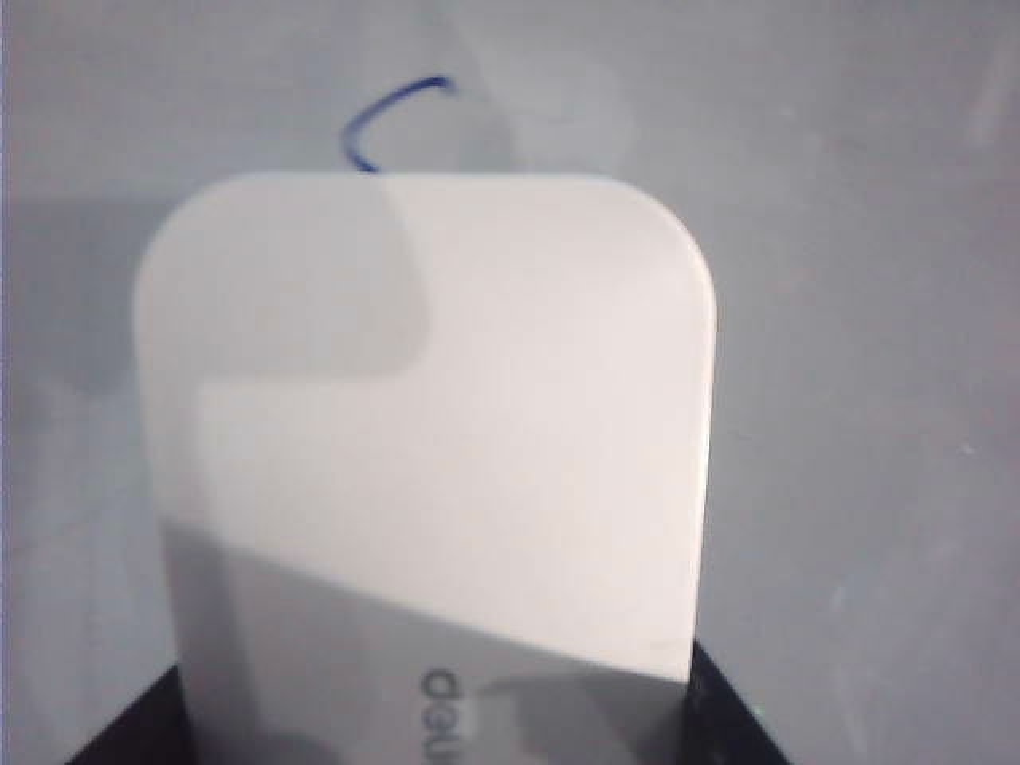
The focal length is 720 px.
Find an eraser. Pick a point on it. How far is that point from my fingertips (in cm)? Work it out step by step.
Where the fingertips would meet: pixel (451, 662), depth ≈ 9.6 cm
Eraser: pixel (432, 448), depth ≈ 8.7 cm
Forward = object depth - fingertip depth = 8.7 - 9.6 = -0.9 cm
Right of the fingertips ≈ -0.1 cm
Down from the fingertips ≈ -2.9 cm
Total distance = √(forward² + right² + down²) = √((-0.9)² + (-0.1)² + (-2.9)²) = 3.0 cm
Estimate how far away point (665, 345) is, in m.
0.086
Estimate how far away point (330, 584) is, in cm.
8.9
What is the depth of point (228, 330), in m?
0.081
